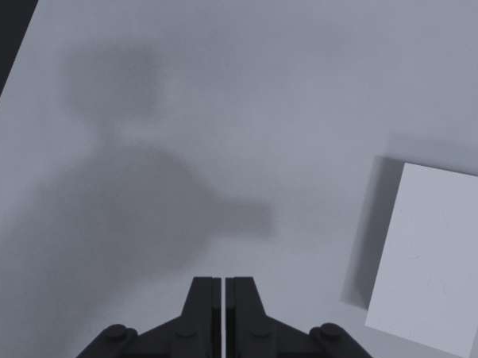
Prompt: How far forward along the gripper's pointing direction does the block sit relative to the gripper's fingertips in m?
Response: 0.066 metres in the pointing direction.

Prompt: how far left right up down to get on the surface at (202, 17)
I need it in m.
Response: It needs 0.012 metres to the left and 0.089 metres up.

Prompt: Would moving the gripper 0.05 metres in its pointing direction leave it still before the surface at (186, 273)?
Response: yep

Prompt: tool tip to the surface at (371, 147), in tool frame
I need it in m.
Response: Shift 0.075 metres to the right, 0.024 metres up and 0.109 metres forward.

